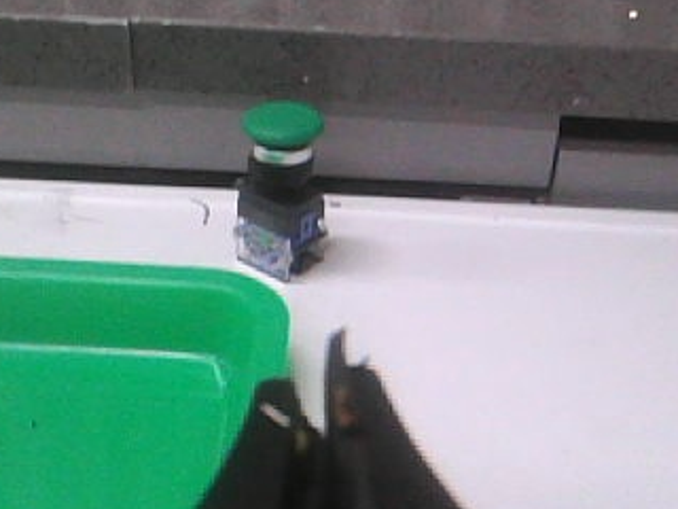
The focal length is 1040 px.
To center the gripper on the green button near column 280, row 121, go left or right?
left
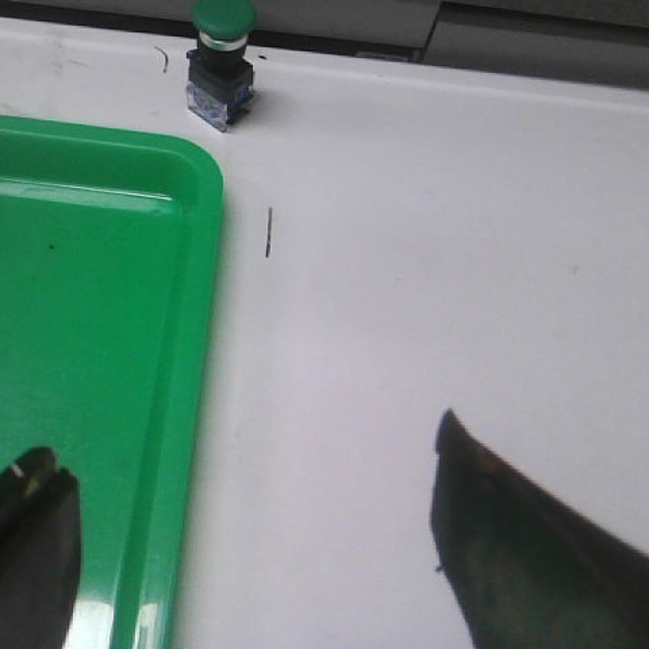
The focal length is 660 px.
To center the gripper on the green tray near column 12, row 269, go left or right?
left
